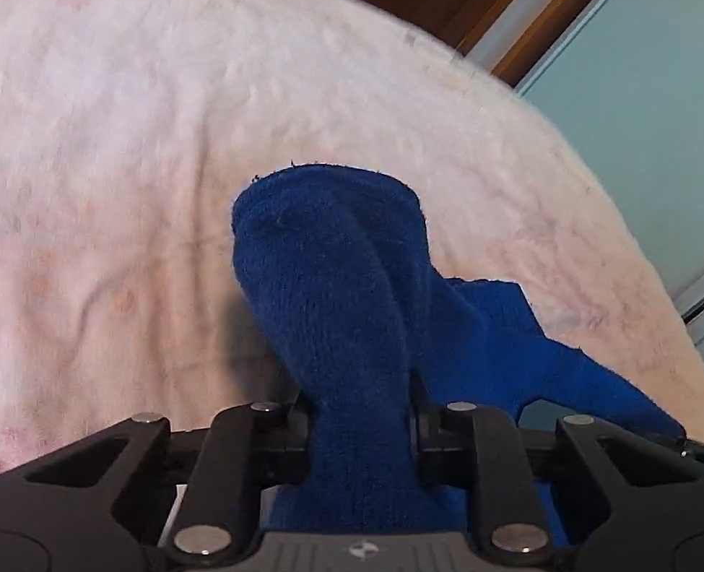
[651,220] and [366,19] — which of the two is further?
[651,220]

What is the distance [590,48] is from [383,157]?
104.3 centimetres

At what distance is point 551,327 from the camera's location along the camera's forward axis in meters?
0.333

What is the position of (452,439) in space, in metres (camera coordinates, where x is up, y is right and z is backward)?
(-0.028, 0.018, -0.095)

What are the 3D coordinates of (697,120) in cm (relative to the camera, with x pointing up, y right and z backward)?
(30.2, 65.3, -82.7)

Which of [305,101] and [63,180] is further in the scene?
[305,101]

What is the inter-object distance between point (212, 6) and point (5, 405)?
1.077 feet

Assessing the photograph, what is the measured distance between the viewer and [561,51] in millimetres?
1177

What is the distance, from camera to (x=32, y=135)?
0.610 feet

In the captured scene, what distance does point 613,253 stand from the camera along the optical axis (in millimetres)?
502

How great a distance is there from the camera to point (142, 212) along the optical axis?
0.200m

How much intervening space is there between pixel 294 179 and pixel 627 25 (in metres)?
1.200

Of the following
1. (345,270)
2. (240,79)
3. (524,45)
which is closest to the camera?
(345,270)

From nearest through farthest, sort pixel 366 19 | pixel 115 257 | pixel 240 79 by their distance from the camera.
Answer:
1. pixel 115 257
2. pixel 240 79
3. pixel 366 19

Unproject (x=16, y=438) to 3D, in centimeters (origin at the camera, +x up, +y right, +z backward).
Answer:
(-4.3, -9.2, -12.3)

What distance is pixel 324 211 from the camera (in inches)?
6.05

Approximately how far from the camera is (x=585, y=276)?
420 millimetres

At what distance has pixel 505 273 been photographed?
13.51 inches

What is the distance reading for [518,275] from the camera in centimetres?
35.1

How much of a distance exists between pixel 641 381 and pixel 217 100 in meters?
0.354

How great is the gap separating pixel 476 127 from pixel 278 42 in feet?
0.702

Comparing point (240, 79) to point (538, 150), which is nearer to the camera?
point (240, 79)

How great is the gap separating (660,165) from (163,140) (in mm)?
962
